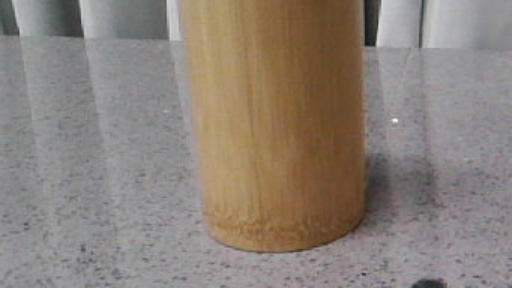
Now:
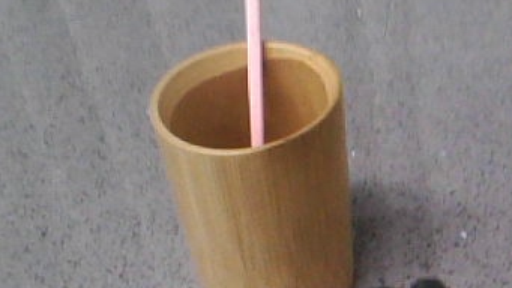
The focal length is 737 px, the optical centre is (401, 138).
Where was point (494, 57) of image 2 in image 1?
[510, 86]
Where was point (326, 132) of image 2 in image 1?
out of view
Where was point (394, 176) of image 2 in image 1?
[408, 151]
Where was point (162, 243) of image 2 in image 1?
[165, 187]
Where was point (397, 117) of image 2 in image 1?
[412, 118]
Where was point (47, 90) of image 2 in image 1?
[67, 97]
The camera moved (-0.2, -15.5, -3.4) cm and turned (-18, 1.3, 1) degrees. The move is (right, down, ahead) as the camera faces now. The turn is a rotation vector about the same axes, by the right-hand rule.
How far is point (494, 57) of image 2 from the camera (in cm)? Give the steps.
In image 1: (510, 86)
Lens distortion: small
Without the rotation = (510, 86) rotated by (18, -1.3, -1) degrees = (497, -162)
Disparity in y = -162 − 57 = -219 px
Pixels from centre = -162 − 138 = -300 px
Depth = (focal length × move down − pixels from centre × move ahead) / disparity = (737 × (-15.5) − (-300) × (-3.4)) / (-219) = (-11423.5 − 1020) / (-219) = -12443.5 / (-219) = 56.8 cm
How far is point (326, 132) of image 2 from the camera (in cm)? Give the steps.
In image 1: out of view, so can't triangulate
Depth by eye ≈ 30.5 cm
